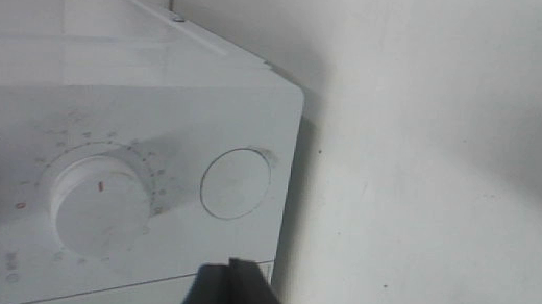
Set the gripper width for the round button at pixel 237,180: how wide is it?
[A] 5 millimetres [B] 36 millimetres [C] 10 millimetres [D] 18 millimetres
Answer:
B
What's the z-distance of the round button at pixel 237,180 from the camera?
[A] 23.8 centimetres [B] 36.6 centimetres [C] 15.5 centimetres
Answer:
A
